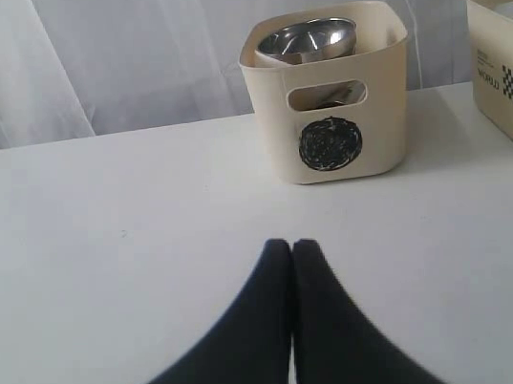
Q: distance camera the circle bin at pixel 349,140
A) 485 millimeters B) 322 millimeters
A: A)
Q: How wide is the circle bin at pixel 349,140 from the gripper's point of view?
A) 262 millimeters B) 156 millimeters C) 441 millimeters
A: B)
